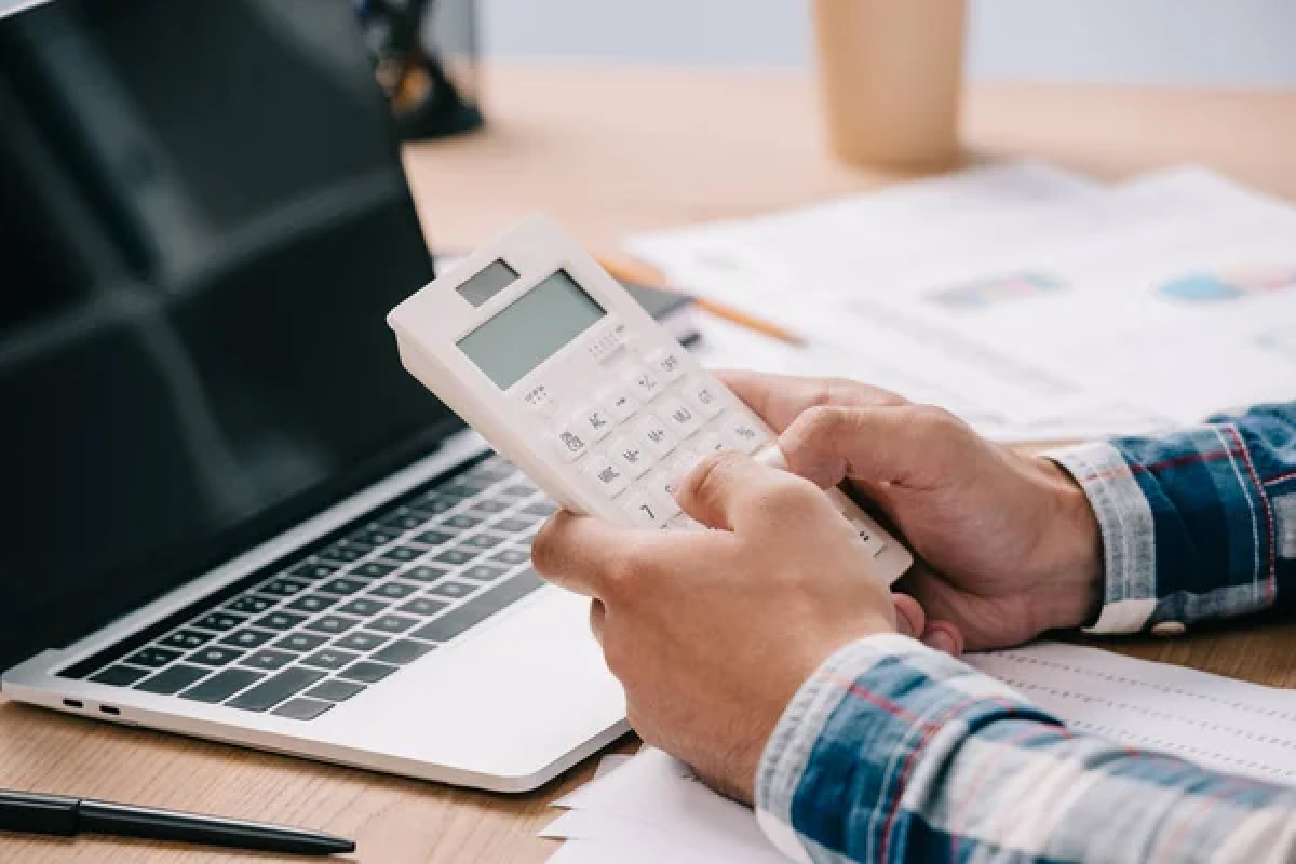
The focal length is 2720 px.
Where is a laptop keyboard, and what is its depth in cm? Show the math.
Position in the image: (357, 603)
Edge pixels: (98, 681), (551, 508)
Span in the image = √((551 − 98)² + (681 − 508)²) = 485 px
Actual span ≈ 17.0 cm
Distance = focal length × actual span / span in the image = 2720 × 17.0 / 485 = 95.3 cm
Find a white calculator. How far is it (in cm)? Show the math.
Position in the image: (582, 385)
Edge pixels: (426, 286), (893, 579)
Span in the image = √((893 − 426)² + (579 − 286)²) = 551 px
Actual span ≈ 18.6 cm
Distance = focal length × actual span / span in the image = 2720 × 18.6 / 551 = 91.8 cm
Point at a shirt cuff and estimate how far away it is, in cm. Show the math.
Position in the image: (1117, 534)
Edge pixels: (1096, 443), (1139, 629)
Span in the image = √((1139 − 1096)² + (629 − 443)²) = 191 px
Actual span ≈ 6.6 cm
Distance = focal length × actual span / span in the image = 2720 × 6.6 / 191 = 94.0 cm
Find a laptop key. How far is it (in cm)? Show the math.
Position in the image: (480, 608)
Edge pixels: (417, 638), (538, 577)
Span in the image = √((538 − 417)² + (638 − 577)²) = 136 px
Actual span ≈ 4.7 cm
Distance = focal length × actual span / span in the image = 2720 × 4.7 / 136 = 94.0 cm
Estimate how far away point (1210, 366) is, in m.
1.160
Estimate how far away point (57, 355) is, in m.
0.947
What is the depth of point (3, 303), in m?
0.933
